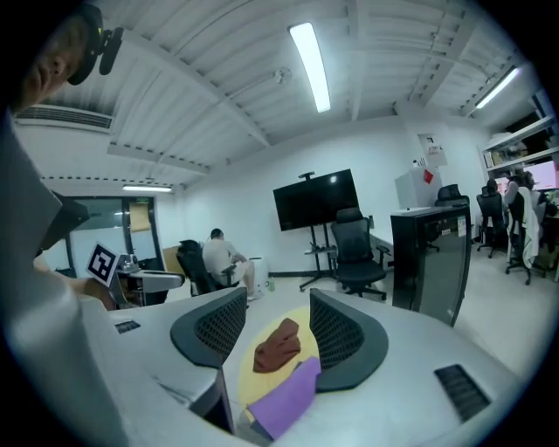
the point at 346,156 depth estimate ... 2.91 m.
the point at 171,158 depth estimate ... 3.35 m.
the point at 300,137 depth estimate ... 3.33 m.
